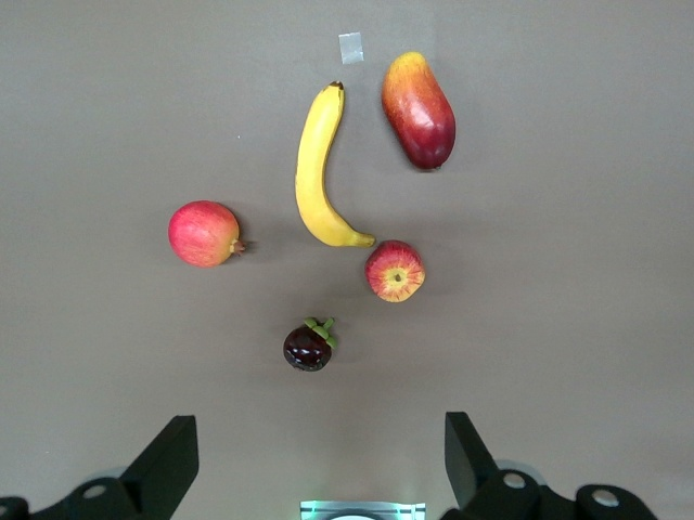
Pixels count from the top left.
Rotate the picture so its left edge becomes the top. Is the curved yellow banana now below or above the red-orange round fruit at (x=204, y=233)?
below
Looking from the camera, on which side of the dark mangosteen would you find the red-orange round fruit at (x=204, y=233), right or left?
left
